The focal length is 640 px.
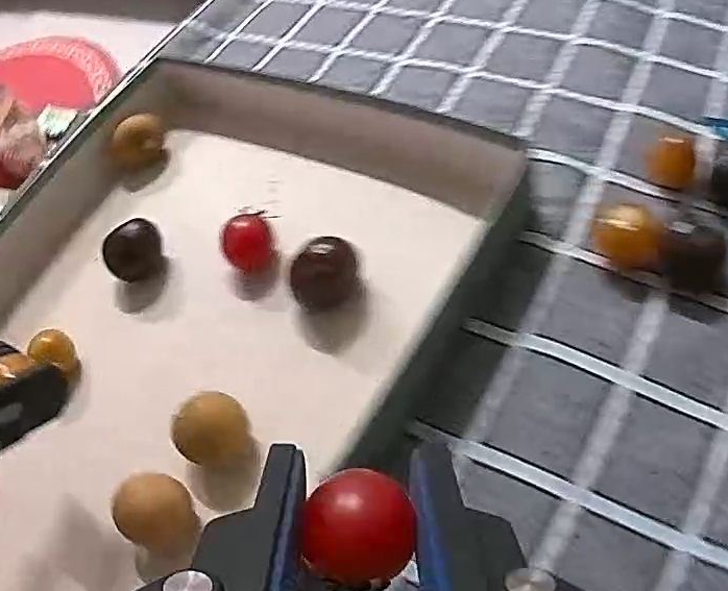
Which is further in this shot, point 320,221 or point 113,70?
point 113,70

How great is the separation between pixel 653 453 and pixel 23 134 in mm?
713

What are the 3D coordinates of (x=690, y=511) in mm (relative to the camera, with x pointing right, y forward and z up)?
(102, 174, -67)

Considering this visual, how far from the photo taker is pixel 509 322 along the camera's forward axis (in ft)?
0.73

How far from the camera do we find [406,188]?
0.26 metres

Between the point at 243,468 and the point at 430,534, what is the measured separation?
13.6 centimetres

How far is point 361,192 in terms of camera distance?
26.8 cm

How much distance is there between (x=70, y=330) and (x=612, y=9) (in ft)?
1.05

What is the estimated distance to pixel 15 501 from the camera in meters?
0.23

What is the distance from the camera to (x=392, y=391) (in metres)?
0.19

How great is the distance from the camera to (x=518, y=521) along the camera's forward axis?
0.607ft

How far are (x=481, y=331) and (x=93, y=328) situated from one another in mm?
164

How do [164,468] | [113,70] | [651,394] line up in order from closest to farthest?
[651,394] < [164,468] < [113,70]

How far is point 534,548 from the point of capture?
18.0 centimetres

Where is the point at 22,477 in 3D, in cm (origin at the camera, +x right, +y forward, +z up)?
(-14.0, 23.0, -7.5)

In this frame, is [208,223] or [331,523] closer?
[331,523]

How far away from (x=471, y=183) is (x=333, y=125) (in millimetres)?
69

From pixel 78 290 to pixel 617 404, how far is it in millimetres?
234

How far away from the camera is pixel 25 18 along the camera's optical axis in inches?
73.52

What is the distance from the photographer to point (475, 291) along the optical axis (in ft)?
0.74

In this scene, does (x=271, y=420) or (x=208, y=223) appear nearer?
(x=271, y=420)

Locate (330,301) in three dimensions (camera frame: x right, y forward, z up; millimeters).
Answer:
(-12, 232, -2)

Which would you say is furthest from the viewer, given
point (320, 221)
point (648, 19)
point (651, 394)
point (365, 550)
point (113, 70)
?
point (113, 70)
